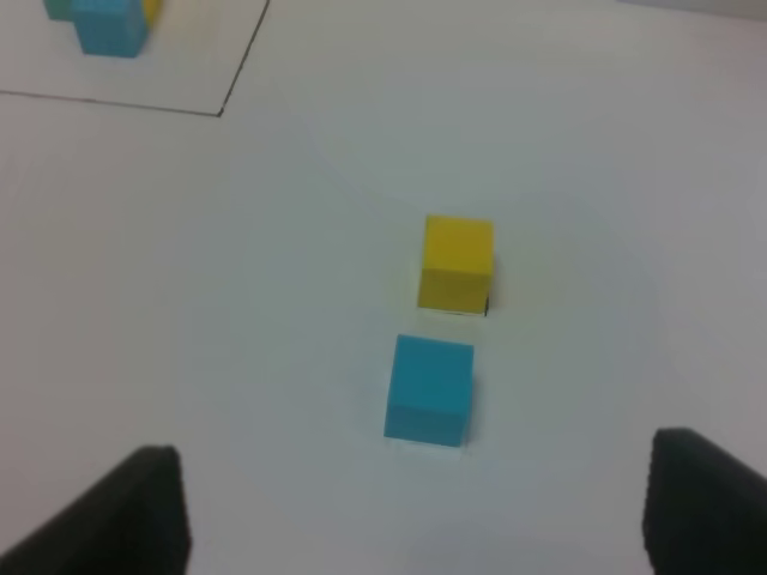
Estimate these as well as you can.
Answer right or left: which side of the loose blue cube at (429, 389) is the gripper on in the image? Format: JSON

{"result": "left"}

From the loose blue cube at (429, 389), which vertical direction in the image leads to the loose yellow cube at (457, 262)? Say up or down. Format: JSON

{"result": "up"}

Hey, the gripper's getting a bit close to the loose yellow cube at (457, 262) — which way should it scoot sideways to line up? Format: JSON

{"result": "right"}

